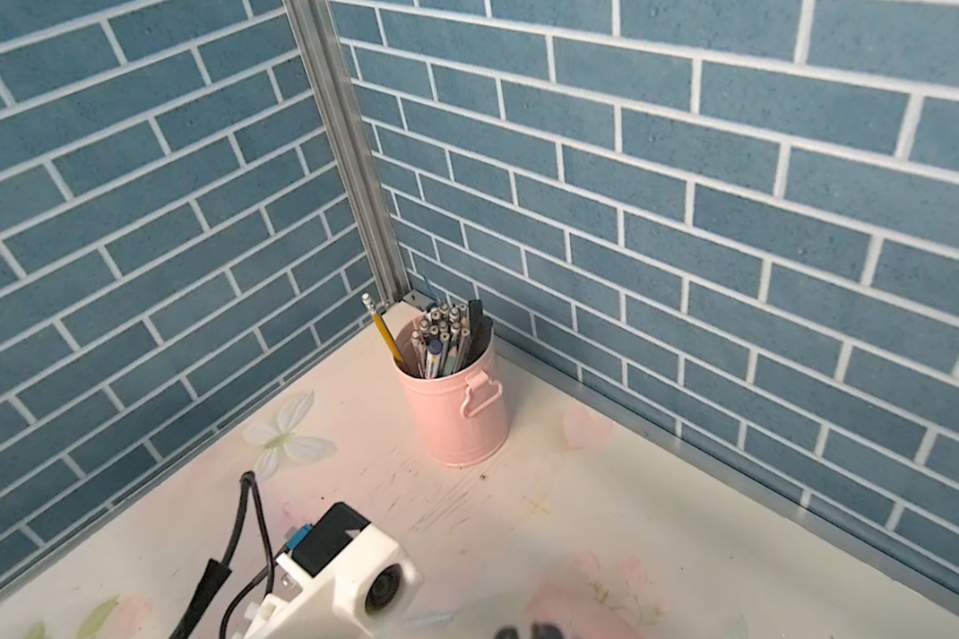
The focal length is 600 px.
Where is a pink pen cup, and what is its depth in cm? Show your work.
Location: (454, 405)
Edge pixels: (416, 424), (502, 394)
Span in pixels = √((502 - 416)² + (424 - 394)²) = 91 px
True span ≈ 8.3 cm
Depth = focal length × true span / span in pixels = 600 × 8.3 / 91 = 54.7 cm
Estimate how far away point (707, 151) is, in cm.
41.3
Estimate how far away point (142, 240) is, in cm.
59.5
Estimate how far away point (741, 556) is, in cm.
49.6
